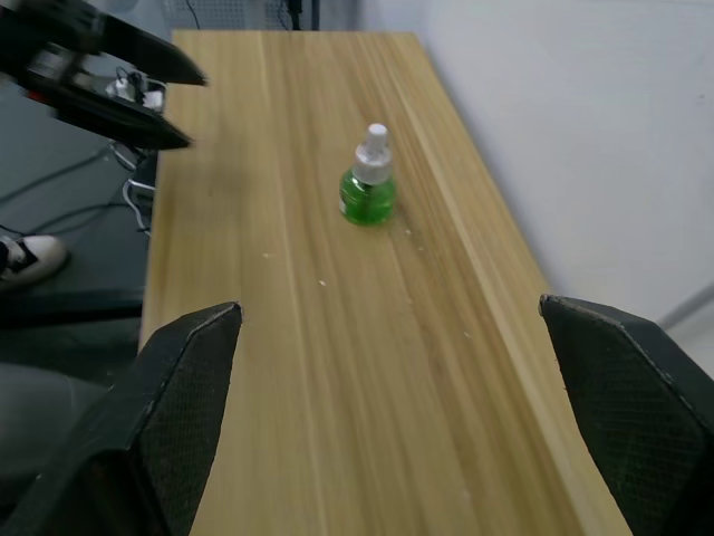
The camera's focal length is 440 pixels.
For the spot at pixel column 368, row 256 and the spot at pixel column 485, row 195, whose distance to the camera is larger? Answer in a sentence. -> The spot at pixel column 485, row 195 is the farther one.
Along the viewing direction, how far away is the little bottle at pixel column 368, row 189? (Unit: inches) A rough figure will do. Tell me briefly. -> Estimated at 12 inches.
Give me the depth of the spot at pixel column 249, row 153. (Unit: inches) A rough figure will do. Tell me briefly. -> Roughly 14 inches from the viewpoint.
